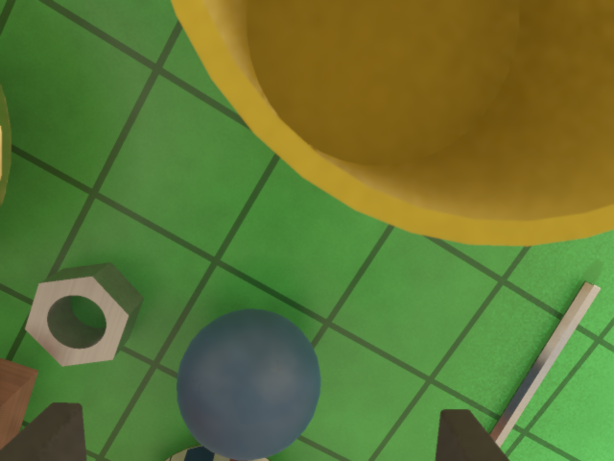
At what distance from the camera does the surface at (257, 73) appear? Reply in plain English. Roughly 0.120 meters from the viewpoint.
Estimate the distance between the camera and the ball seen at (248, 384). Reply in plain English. I'd say 0.104 meters.
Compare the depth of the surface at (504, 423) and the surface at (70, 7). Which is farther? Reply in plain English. It would be the surface at (504, 423).
